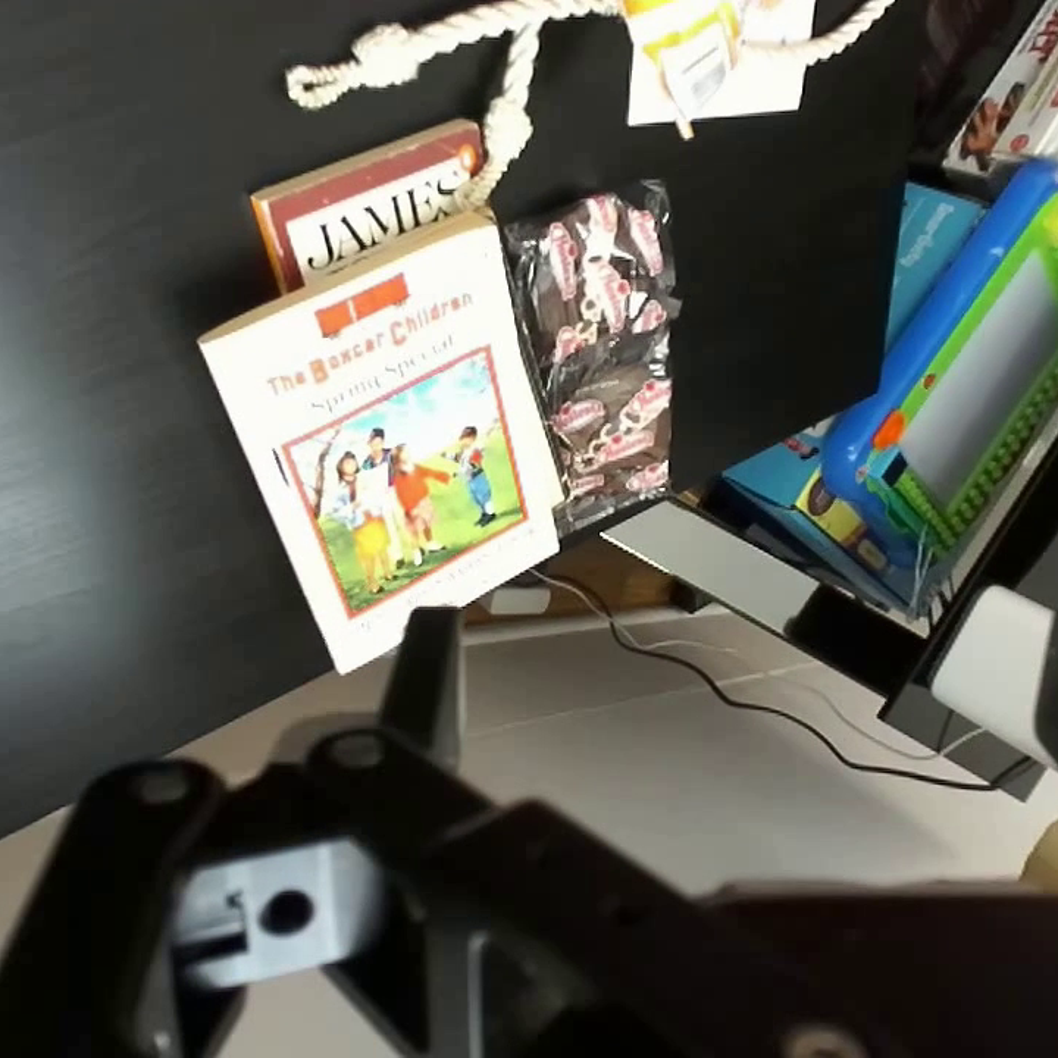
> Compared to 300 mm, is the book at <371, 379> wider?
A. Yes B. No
B.
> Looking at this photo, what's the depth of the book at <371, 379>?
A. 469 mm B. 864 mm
A.
